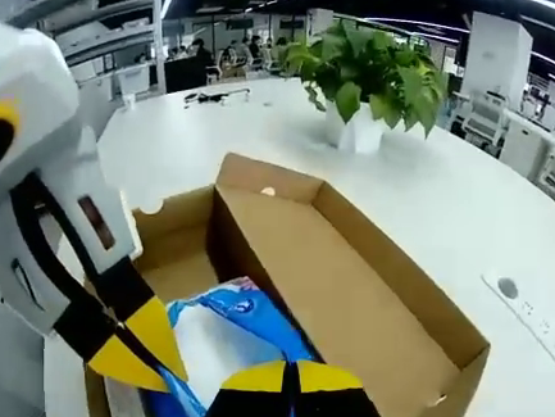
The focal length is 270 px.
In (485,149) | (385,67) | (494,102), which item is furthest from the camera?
(485,149)

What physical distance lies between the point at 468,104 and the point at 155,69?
3.226m

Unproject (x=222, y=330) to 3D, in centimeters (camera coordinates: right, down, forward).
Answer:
(-3.3, 7.0, 14.4)

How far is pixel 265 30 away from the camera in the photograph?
5.621 metres

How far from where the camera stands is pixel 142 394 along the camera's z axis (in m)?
0.135

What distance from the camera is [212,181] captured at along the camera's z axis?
0.497m

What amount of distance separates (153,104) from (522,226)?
1.506 meters

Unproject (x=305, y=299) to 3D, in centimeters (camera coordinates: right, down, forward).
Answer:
(2.0, 6.6, 18.7)

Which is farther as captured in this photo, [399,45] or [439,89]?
[439,89]

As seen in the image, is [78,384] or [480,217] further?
[480,217]

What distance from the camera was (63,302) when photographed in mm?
84

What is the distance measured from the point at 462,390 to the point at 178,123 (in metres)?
0.951

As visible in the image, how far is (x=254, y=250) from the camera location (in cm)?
21.6

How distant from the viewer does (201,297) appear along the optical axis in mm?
158

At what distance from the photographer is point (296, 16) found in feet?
17.904

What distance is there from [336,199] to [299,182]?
0.055 m

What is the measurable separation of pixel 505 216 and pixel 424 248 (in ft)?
0.917

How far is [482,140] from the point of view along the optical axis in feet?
7.613

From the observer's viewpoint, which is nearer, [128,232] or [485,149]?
[128,232]

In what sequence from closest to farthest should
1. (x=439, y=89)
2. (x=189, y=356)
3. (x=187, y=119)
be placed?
(x=189, y=356)
(x=439, y=89)
(x=187, y=119)

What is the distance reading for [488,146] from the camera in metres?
2.279

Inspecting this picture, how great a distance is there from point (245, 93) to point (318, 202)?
2.892 feet

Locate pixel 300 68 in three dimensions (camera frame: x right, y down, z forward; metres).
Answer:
(0.045, -0.303, 0.526)
